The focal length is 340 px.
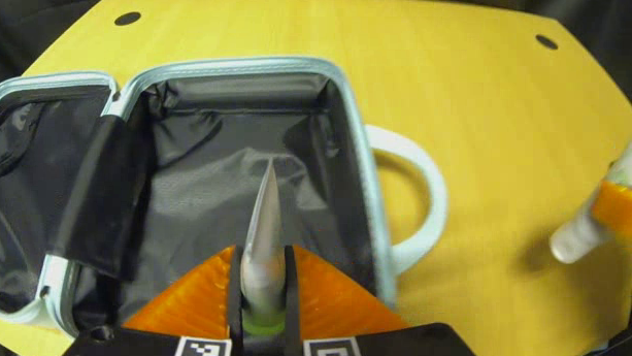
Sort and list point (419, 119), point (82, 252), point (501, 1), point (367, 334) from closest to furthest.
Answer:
point (367, 334) → point (82, 252) → point (419, 119) → point (501, 1)

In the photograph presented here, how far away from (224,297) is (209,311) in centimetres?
1.0

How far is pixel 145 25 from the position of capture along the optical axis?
0.472 metres

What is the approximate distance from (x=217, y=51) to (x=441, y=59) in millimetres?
347

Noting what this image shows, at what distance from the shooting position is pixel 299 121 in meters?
0.344

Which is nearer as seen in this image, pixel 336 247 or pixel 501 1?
pixel 336 247

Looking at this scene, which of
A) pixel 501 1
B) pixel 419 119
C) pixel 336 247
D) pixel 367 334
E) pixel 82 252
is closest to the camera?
pixel 367 334

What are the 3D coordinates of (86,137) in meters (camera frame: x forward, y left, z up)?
(0.284, 0.240, 0.037)

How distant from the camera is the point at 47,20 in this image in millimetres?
529

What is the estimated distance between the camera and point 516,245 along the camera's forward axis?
0.292 meters

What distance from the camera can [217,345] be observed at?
0.075m

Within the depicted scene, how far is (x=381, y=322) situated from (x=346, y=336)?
0.014 meters

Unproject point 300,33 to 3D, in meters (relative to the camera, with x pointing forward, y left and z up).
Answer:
(0.470, 0.020, 0.254)

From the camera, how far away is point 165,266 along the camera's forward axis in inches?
9.75

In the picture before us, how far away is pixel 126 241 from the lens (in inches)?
9.45

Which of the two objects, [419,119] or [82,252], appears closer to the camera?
[82,252]

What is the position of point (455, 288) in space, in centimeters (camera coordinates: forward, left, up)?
(26.6, -12.6, -11.7)

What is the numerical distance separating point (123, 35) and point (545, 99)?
72.7 cm

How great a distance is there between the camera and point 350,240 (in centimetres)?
26.2

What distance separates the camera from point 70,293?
17.5cm

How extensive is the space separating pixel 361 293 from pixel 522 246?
0.882 feet

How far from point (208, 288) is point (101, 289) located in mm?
167
